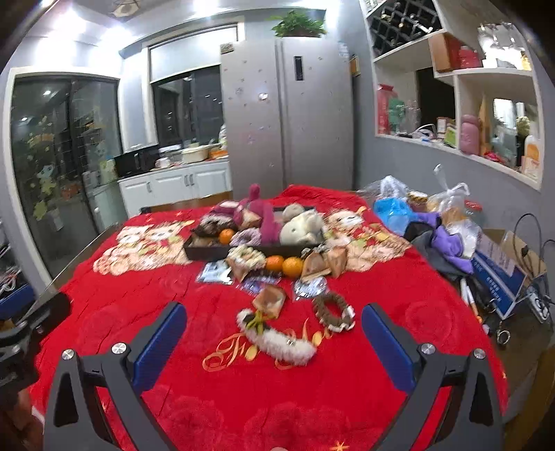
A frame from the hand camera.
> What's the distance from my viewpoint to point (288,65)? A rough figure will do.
approx. 106 centimeters
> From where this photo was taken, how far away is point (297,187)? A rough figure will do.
approx. 76 centimeters
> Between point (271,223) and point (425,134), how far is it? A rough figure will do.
approx. 88 centimeters
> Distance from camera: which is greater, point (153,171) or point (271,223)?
point (153,171)
